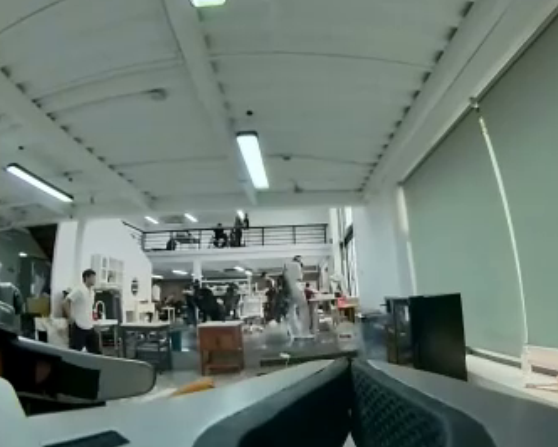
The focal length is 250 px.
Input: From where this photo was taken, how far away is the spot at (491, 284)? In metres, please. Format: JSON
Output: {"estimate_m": 1.43}
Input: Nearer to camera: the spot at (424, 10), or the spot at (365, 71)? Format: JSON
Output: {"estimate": "spot at (424, 10)"}
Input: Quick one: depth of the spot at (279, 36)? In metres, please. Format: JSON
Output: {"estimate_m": 1.63}
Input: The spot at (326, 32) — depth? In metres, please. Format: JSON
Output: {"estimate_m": 1.56}
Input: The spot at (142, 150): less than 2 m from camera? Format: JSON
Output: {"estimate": false}
